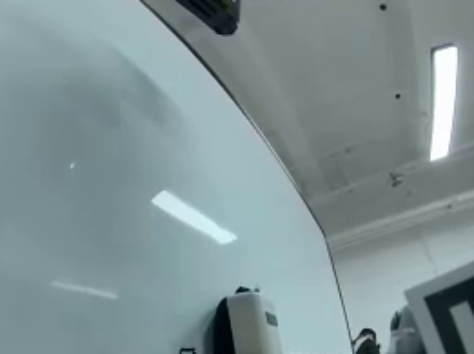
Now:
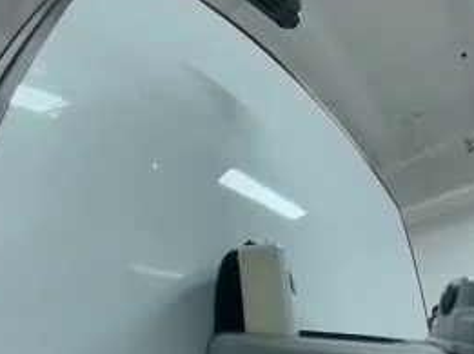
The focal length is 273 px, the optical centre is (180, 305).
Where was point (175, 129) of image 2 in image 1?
[26, 100]
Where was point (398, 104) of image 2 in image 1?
[328, 139]
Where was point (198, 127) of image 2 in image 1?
[67, 104]
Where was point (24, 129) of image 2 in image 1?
moved
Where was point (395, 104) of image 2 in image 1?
[324, 139]
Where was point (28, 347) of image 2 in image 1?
out of view
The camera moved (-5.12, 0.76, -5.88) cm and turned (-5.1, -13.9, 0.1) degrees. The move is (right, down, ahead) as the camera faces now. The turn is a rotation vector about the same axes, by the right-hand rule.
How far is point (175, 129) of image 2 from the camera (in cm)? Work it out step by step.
Same point in image 1: (26, 100)
Lens distortion: too large to triangulate
Depth ≈ 18.3 cm
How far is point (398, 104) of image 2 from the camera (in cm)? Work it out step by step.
Same point in image 1: (328, 139)
Lens distortion: too large to triangulate
Depth ≈ 188.1 cm
